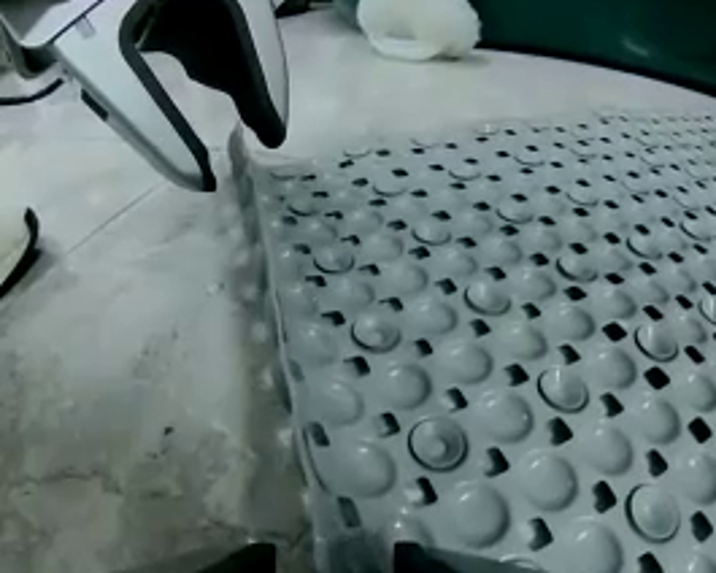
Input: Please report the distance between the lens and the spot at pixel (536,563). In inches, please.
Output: 4.0 inches
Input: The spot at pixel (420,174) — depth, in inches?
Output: 10.7 inches
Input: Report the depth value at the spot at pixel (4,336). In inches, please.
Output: 7.5 inches
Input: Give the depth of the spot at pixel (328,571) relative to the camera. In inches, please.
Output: 4.2 inches
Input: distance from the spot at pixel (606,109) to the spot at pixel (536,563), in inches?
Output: 17.3 inches
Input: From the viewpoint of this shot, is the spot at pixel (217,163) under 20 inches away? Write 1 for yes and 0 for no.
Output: 1
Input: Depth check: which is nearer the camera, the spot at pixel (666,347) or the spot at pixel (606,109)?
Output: The spot at pixel (666,347)
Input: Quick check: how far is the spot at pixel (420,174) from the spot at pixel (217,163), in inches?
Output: 6.4 inches
